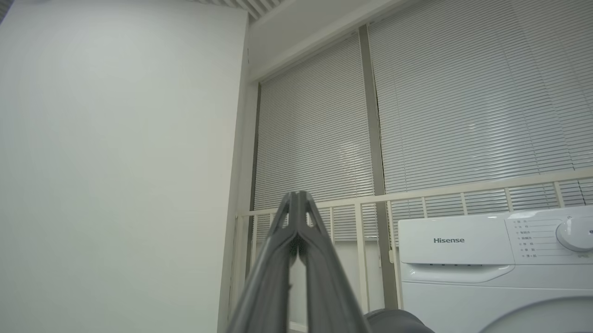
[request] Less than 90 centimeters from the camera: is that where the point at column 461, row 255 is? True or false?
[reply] True
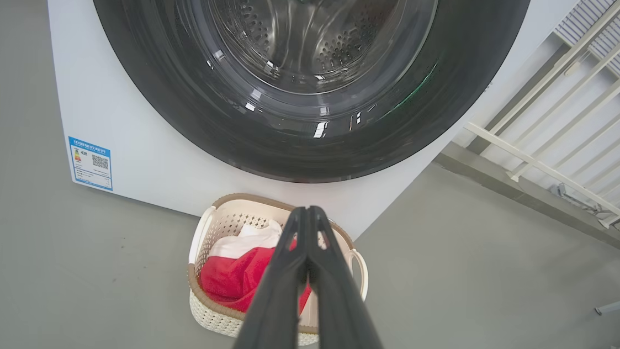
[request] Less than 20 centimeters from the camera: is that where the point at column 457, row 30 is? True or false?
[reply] False
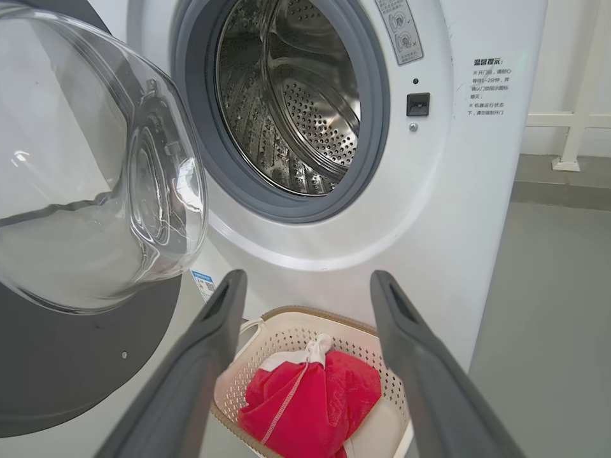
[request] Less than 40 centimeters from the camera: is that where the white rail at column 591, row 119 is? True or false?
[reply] False
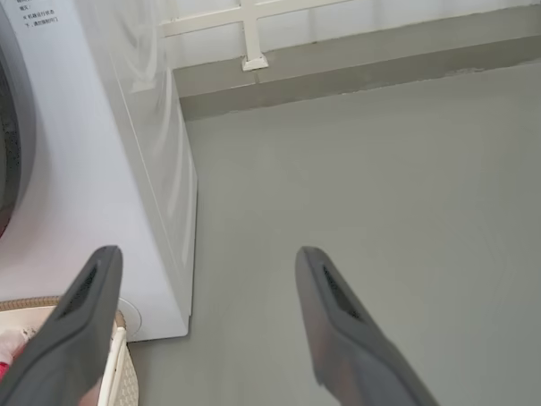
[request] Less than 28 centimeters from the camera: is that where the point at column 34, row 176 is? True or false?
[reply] False
